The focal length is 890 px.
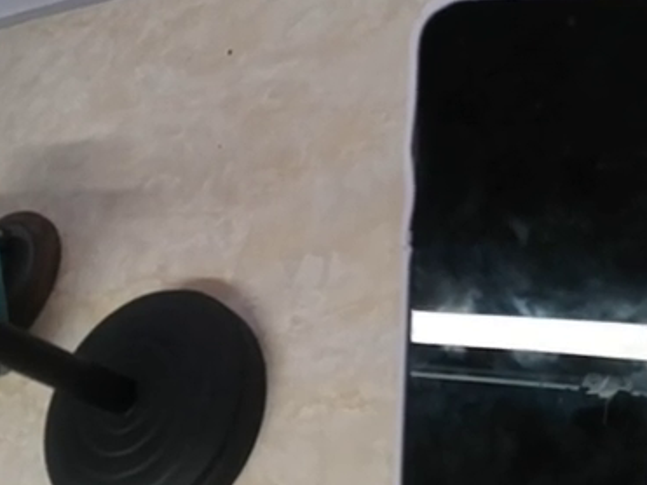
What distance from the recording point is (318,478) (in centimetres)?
32.6

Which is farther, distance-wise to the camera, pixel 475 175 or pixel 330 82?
pixel 330 82

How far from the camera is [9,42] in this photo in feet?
2.094

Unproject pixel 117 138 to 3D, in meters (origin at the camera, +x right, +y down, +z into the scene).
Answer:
(-0.118, -0.060, 0.501)

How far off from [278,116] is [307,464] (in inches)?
7.23

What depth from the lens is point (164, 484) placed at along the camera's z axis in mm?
338

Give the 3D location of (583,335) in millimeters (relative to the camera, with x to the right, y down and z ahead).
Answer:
(64, 23, 213)

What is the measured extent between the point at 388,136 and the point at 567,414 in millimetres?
203

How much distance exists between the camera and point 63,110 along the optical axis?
1.799ft

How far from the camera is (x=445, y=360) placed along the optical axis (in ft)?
0.771

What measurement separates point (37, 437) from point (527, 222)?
28.7 centimetres

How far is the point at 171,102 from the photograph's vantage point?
1.613 feet

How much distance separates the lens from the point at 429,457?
0.239 m

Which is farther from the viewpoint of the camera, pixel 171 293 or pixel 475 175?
pixel 171 293

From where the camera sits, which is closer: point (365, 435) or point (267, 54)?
point (365, 435)

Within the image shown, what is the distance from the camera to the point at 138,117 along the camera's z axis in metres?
0.501

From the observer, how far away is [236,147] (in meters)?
0.444

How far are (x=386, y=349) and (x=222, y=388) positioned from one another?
0.220 ft

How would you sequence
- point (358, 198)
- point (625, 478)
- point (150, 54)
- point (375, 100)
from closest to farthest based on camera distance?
point (625, 478) < point (358, 198) < point (375, 100) < point (150, 54)

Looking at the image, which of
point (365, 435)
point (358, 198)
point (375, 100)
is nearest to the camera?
point (365, 435)

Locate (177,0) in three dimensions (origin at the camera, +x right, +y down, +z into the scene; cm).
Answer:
(-9.1, -15.2, 54.3)

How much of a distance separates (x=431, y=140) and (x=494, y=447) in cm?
8.2

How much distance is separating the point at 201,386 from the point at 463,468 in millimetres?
146
